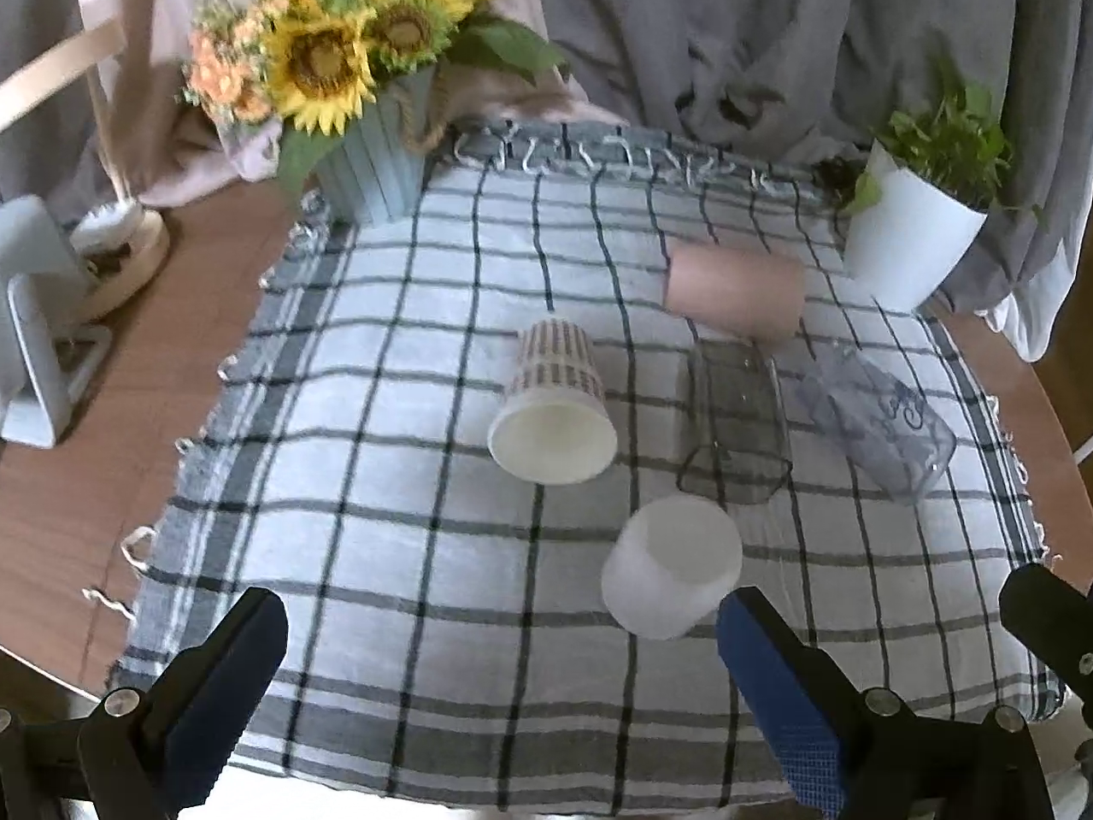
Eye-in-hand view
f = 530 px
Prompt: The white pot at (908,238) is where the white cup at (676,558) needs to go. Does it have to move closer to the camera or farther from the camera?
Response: Farther

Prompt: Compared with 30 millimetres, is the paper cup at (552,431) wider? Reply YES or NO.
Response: YES

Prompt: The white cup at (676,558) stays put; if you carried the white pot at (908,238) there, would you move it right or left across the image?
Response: Left

